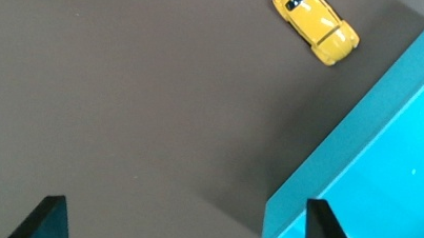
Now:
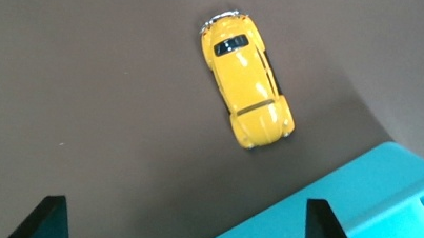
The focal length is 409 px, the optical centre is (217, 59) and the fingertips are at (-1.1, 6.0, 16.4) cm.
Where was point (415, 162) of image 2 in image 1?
out of view
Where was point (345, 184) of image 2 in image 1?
[407, 65]
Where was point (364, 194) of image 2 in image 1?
[421, 66]
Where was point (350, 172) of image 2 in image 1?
[409, 55]
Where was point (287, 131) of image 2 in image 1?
[355, 43]
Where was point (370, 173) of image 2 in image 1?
[422, 51]
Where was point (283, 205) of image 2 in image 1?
[370, 95]
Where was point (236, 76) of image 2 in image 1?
[307, 19]
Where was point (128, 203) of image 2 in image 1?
[261, 133]
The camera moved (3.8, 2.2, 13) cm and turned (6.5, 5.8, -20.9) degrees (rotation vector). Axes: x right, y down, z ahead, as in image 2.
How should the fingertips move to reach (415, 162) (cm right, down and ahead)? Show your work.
Same point in image 1: out of view, so can't triangulate
Estimated depth ≈ 27.6 cm
Right of the camera = (x - centre x) × depth / focal length = (415 - 217) × 27.6 / 409 = 13.4 cm
Down from the camera = (y - centre y) × depth / focal length = (162 - 59) × 27.6 / 409 = 7.0 cm
From the fingertips = (right, down, depth) - fingertips = (13.4, 7.0, 27.6) - (-1.1, 6.0, 16.4) = (14.5, 1.0, 11.2) cm
Would the fingertips close on that exact spot? no
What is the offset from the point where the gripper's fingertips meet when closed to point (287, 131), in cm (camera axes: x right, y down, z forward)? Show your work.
Same point in image 1: (355, 43)
Lens distortion: small, but the point shifts too little to triangulate reliably
Estimated depth ≈ 31.9 cm
Right of the camera = (x - centre x) × depth / focal length = (287 - 217) × 31.9 / 409 = 5.5 cm
Down from the camera = (y - centre y) × depth / focal length = (131 - 59) × 31.9 / 409 = 5.6 cm
From the fingertips = (right, down, depth) - fingertips = (5.5, 5.6, 31.9) - (-1.1, 6.0, 16.4) = (6.6, -0.4, 15.5) cm
Would the fingertips close on that exact spot? no
